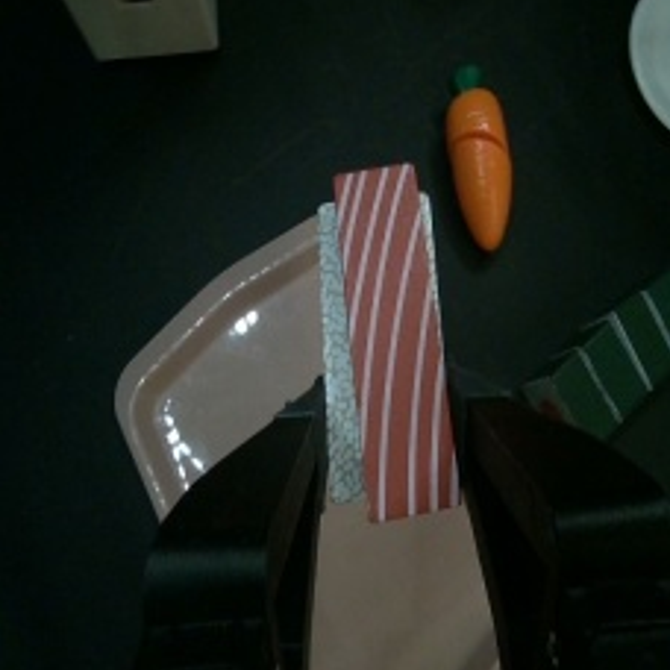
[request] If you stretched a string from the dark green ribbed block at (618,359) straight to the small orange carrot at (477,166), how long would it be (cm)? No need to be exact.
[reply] ~12 centimeters
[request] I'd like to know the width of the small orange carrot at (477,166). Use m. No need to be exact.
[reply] About 0.04 meters across.
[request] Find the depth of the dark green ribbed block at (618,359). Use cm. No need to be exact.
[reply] 25 centimeters from the camera.
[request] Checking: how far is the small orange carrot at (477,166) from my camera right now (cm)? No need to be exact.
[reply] It's about 28 centimeters away.
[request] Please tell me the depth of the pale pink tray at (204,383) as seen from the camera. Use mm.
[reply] The pale pink tray at (204,383) sits about 272 millimeters away.
